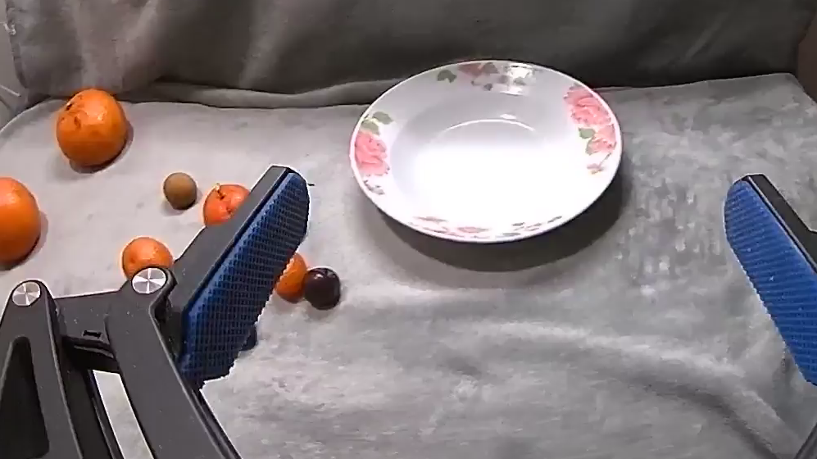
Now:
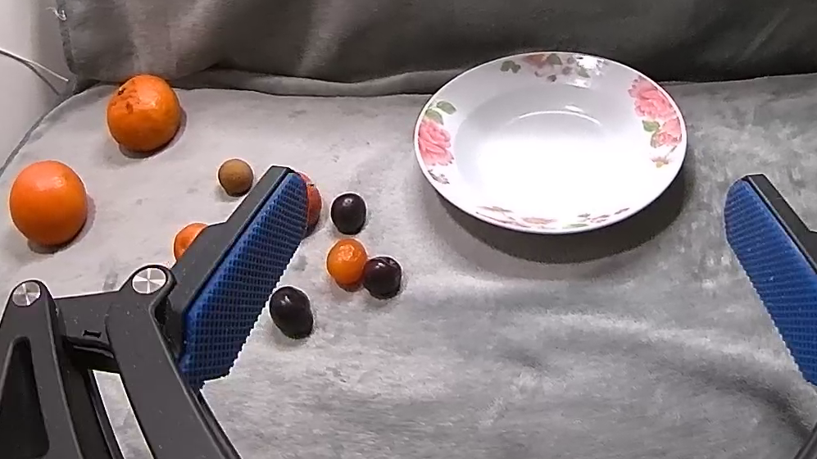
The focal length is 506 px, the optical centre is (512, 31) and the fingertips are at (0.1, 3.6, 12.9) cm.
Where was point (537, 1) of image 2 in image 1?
[473, 10]
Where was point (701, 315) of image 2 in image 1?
[639, 321]
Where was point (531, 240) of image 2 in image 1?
[466, 250]
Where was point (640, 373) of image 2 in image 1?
[580, 380]
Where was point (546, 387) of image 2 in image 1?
[486, 395]
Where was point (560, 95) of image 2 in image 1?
[495, 104]
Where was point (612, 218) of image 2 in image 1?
[545, 226]
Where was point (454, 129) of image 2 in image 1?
[390, 139]
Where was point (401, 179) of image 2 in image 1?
[340, 191]
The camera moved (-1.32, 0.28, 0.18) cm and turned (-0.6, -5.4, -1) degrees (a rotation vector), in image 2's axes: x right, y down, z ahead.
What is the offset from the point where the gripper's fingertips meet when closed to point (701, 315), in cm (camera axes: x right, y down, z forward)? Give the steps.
Same point in image 1: (639, 321)
Lens distortion: too large to triangulate
Estimated depth ≈ 22.2 cm
Right of the camera ≈ 9.9 cm
Down from the camera ≈ 14.9 cm
From the fingertips = (right, down, depth) - fingertips = (9.9, 14.9, 22.2) - (0.1, 3.6, 12.9) = (9.8, 11.3, 9.3) cm
Would closing now pinch that exact spot? no
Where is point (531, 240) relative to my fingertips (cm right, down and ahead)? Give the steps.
Same point in image 1: (466, 250)
Lens distortion: too large to triangulate
Estimated depth ≈ 28.0 cm
Right of the camera ≈ 1.1 cm
Down from the camera ≈ 12.3 cm
From the fingertips = (right, down, depth) - fingertips = (1.1, 12.3, 28.0) - (0.1, 3.6, 12.9) = (1.0, 8.7, 15.1) cm
Would closing now pinch that exact spot? no
